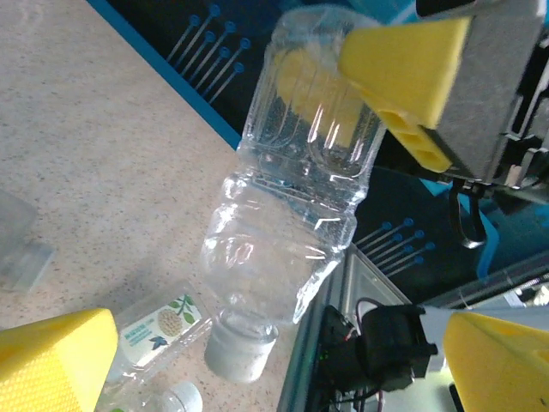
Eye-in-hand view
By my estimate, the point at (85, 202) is 35.5 centimetres from the camera.
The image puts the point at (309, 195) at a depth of 13.6 centimetres.
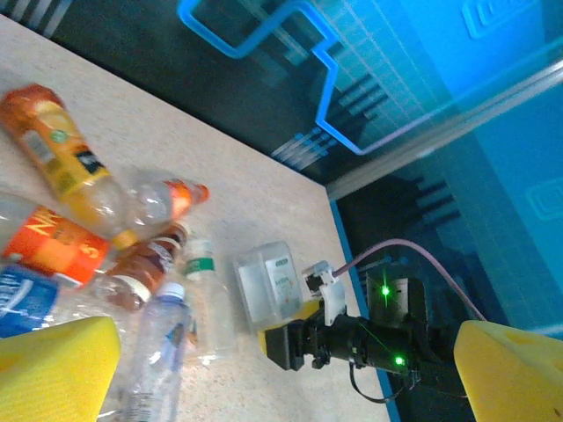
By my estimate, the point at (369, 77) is 68.7 centimetres from the camera.
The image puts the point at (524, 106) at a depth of 78.2 centimetres.
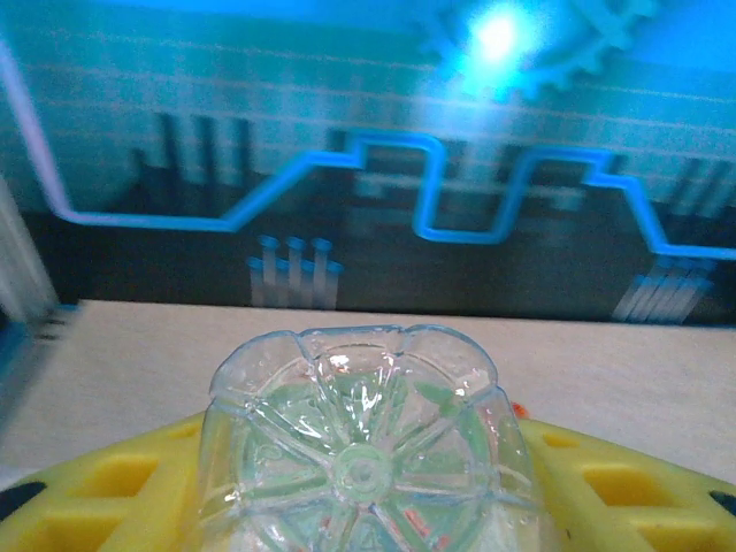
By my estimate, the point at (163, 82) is 48.0 centimetres from the camera.
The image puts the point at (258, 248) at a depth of 62.9 centimetres.
